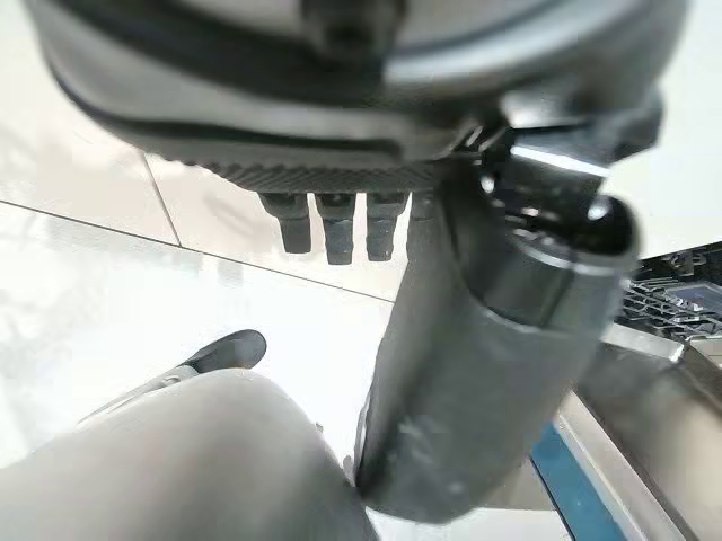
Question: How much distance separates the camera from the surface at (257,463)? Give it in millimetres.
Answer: Roughly 99 mm.

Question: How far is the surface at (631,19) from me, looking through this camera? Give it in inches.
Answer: Roughly 1.6 in.

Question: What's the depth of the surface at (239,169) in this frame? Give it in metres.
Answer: Roughly 0.067 m.

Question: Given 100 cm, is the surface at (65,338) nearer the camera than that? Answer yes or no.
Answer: Yes.

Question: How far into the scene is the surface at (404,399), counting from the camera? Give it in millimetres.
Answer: Roughly 72 mm.

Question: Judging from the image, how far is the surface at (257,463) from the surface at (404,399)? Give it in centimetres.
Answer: Roughly 5.5 cm.

